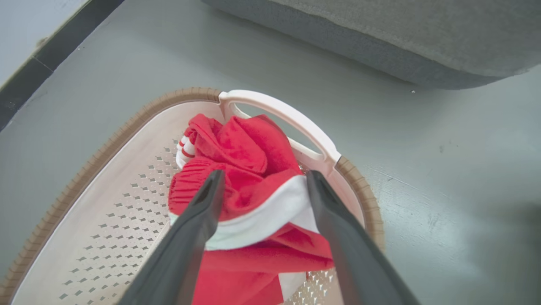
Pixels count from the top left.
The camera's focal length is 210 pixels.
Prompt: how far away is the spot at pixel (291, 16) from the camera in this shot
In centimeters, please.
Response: 29.2 centimeters.

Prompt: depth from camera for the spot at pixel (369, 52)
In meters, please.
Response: 0.284 meters.

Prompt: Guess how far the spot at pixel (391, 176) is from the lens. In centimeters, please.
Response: 30.9 centimeters.

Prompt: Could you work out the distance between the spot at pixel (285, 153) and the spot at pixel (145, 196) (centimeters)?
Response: 18.7 centimeters.

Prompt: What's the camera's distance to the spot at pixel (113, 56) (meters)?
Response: 0.430 meters.

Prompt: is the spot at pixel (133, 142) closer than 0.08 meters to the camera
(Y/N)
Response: N.

